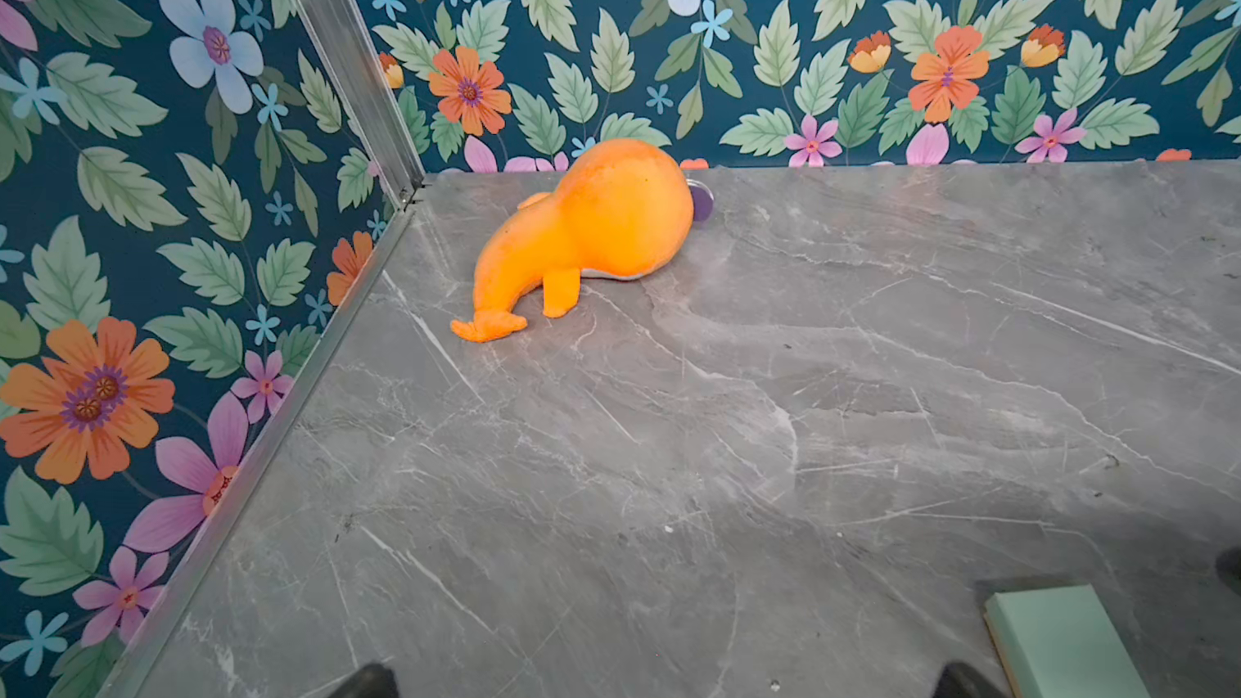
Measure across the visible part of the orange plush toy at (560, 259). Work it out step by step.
True size ≈ 22.0 cm
Opposite edges: (463, 338), (678, 165)
Size in pixels = √((678 - 463)² + (338 - 165)²) = 276 px
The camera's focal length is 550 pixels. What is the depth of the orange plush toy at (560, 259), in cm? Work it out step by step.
Depth = focal length · true size / size in pixels = 550 · 22.0 / 276 = 43.8 cm
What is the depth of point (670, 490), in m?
0.37
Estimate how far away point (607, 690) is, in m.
0.30
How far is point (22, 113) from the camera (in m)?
0.33
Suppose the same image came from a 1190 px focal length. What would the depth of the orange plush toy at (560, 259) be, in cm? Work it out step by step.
Depth = focal length · true size / size in pixels = 1190 · 22.0 / 276 = 94.9 cm
